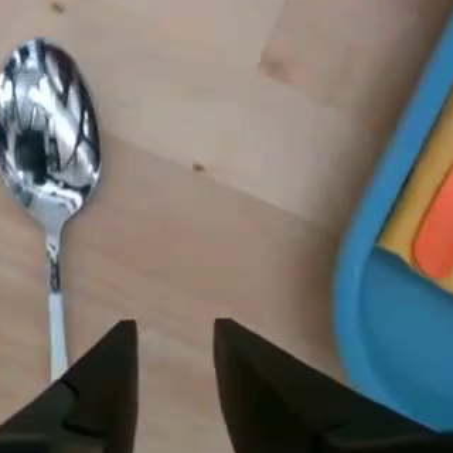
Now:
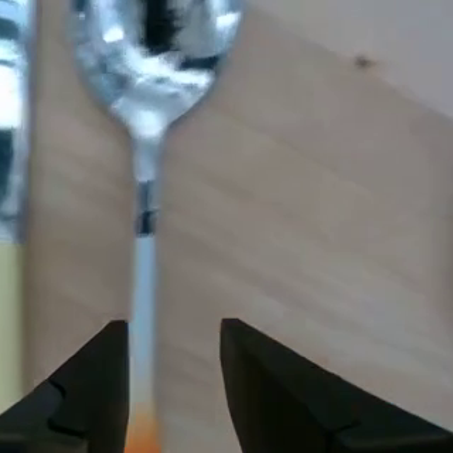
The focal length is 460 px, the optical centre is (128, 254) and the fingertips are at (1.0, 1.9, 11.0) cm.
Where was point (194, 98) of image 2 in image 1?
[76, 206]
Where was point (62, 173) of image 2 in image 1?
out of view
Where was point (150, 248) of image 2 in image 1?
[59, 301]
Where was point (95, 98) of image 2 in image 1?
[16, 204]
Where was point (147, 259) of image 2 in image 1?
[58, 308]
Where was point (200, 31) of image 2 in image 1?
[73, 173]
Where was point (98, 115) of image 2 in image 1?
[19, 213]
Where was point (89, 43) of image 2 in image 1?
[9, 175]
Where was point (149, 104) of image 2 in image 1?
[49, 209]
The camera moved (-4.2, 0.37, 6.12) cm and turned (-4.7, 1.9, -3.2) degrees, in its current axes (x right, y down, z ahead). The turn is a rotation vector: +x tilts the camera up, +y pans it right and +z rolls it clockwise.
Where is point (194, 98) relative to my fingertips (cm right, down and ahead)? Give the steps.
Same point in image 1: (76, 206)
Lens distortion: small
Without the rotation = (76, 206) rotated by (4.7, -1.9, 3.2) degrees = (64, 164)
Parallax in x = 64 - 194 = -130 px
Pixels from centre = 64 - 128 = -64 px
Depth = (focal length × move right - pixels from centre × move ahead) / parallax = (460 × (-4.2) - (-64) × 6.12) / (-130) = (-1932 - (-391.68)) / (-130) = -1540.32 / (-130) = 11.8 cm
Right of the camera = (x - centre x) × depth / focal length = (194 - 128) × 11.8 / 460 = 1.7 cm
Down from the camera = (y - centre y) × depth / focal length = (98 - 254) × 11.8 / 460 = -4.0 cm
Offset = (right, down, depth) - fingertips = (1.7, -4.0, 11.8) - (1.0, 1.9, 11.0) = (0.7, -5.9, 0.8) cm
If I closed now, would that point be between the fingertips? no
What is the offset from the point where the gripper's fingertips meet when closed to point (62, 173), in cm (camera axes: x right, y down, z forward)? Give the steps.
Same point in image 1: out of view, so can't triangulate
Estimated depth ≈ 13.3 cm
Right of the camera = (x - centre x) × depth / focal length = (62 - 128) × 13.3 / 460 = -1.9 cm
Down from the camera = (y - centre y) × depth / focal length = (173 - 254) × 13.3 / 460 = -2.3 cm
Offset = (right, down, depth) - fingertips = (-1.9, -2.3, 13.3) - (1.0, 1.9, 11.0) = (-2.9, -4.2, 2.3) cm
If I closed now, would that point be between the fingertips? no
